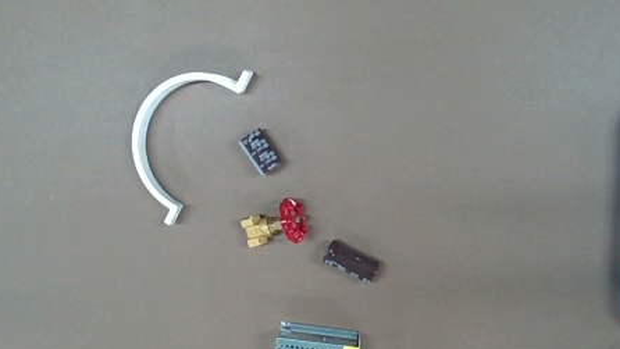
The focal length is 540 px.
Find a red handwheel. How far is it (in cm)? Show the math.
Location: (292, 216)
Edges: (290, 197), (296, 243)
Size in the image = √((296 − 290)² + (243 − 197)²) = 46 px
Actual size ≈ 5.2 cm
Depth = focal length × actual size / size in the image = 540 × 5.2 / 46 = 61.0 cm
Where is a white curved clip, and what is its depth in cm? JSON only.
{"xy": [146, 111], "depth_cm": 61.2}
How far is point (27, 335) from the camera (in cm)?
70.2
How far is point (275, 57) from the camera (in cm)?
60.5
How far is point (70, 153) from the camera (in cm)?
64.6
